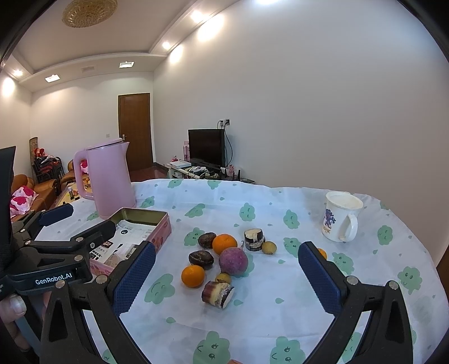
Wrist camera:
[request] Nearer to camera: the white cloth at pixel (253, 322), or the purple round fruit?
[reply] The white cloth.
[request] The white mug at pixel (340, 224) from the pink kettle at pixel (112, 191), distance?
[reply] Approximately 0.597 meters.
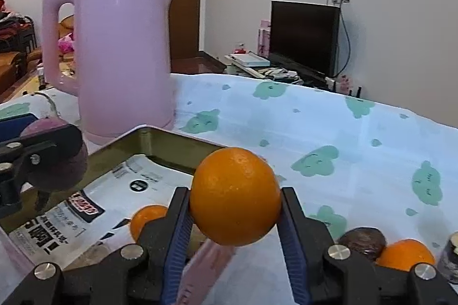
[request] Nearer to camera: the orange at pixel (235, 199), or the tall pink kettle?
[reply] The orange.
[request] The orange at pixel (235, 199) from the tall pink kettle at pixel (123, 86), distance?
[reply] Approximately 0.295 meters.
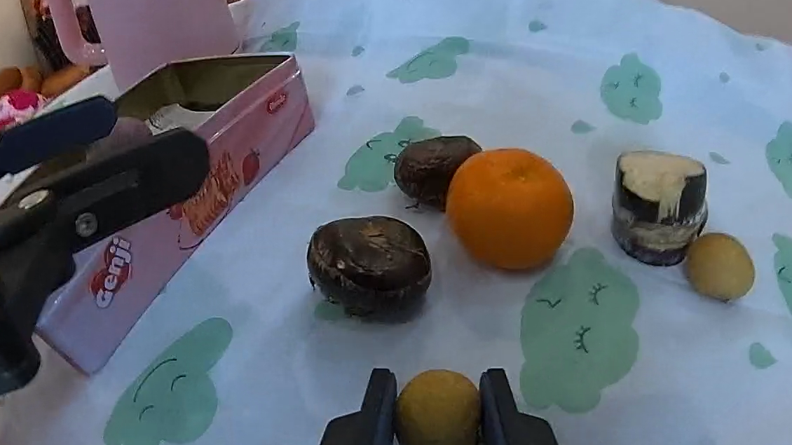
[request] Nearer to camera: the small yellowish fruit at pixel (438, 403), or the orange?
[reply] The small yellowish fruit.
[request] The orange at pixel (508, 204) from the dark brown fruit at pixel (427, 166), distance?
[reply] Approximately 0.046 meters.
